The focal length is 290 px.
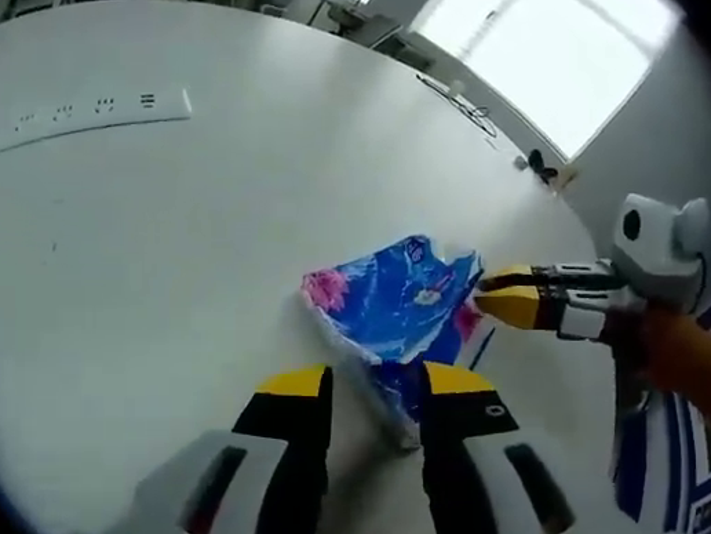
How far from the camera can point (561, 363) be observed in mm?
254

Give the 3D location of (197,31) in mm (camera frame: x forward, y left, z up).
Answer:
(296, 265, 363)

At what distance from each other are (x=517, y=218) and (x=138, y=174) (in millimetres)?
531

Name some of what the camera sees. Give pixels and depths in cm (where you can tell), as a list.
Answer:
- blue plastic package (400, 311): 17.2 cm
- white table (132, 228): 12.1 cm
- flat white power strip (65, 123)
- black cable (458, 104)

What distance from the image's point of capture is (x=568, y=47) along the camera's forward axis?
3.824 ft

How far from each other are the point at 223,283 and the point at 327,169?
14.5 centimetres

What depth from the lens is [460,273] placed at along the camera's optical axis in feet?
0.62

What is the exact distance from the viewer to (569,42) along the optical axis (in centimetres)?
113.7

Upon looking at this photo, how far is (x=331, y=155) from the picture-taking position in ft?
0.84

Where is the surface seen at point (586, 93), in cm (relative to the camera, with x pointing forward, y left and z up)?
(123.1, -156.5, 114.4)

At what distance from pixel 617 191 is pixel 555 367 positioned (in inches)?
75.17

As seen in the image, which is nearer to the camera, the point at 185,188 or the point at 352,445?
the point at 352,445

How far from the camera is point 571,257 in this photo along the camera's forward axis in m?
0.55

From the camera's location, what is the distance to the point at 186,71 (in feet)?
0.73

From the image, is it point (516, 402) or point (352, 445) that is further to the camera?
point (516, 402)

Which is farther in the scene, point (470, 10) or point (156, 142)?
point (470, 10)

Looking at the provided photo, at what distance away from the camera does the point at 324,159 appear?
247mm

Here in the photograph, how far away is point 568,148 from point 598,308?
2.05 metres
